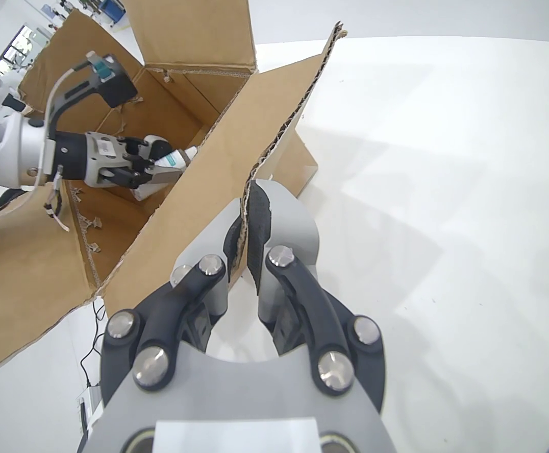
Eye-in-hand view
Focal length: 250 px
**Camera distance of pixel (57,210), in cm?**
It's 26.9 cm away.

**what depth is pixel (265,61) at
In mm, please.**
It's 452 mm away.

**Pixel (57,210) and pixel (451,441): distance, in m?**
It comes to 0.442 m.

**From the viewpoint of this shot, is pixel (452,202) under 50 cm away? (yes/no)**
yes

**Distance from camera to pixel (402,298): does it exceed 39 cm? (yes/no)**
no

